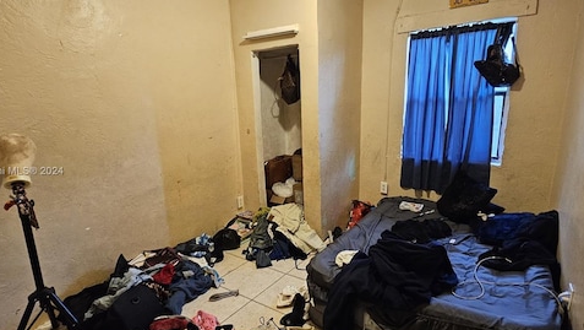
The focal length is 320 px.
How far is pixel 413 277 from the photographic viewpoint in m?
1.75

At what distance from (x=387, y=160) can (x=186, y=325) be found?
2.51 meters

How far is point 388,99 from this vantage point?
11.0 ft

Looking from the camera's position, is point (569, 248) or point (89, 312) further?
point (89, 312)

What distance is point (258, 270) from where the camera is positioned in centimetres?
276

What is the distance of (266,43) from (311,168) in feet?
4.21

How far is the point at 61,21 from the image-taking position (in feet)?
7.01

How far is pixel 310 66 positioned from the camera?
2.83 metres

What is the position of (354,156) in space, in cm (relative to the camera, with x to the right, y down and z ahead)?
(71, -9, 354)

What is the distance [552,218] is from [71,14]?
3.58 m

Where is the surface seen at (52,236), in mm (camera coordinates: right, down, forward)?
(-1634, 487, 2183)

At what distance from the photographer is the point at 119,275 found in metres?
2.37

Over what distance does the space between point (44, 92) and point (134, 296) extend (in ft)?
4.75

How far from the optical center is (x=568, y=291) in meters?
1.60

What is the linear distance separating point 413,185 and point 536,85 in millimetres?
1354

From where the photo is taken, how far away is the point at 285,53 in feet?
12.2

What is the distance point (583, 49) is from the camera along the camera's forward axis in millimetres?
2080

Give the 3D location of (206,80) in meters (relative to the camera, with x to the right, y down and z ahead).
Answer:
(-0.83, -0.82, 3.11)

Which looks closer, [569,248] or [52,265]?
[569,248]

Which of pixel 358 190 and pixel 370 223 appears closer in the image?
pixel 370 223

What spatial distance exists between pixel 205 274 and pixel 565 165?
2806mm

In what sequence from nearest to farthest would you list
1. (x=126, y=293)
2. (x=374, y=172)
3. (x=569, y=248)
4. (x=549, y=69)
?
(x=569, y=248), (x=126, y=293), (x=549, y=69), (x=374, y=172)

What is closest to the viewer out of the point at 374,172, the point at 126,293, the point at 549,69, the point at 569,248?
the point at 569,248
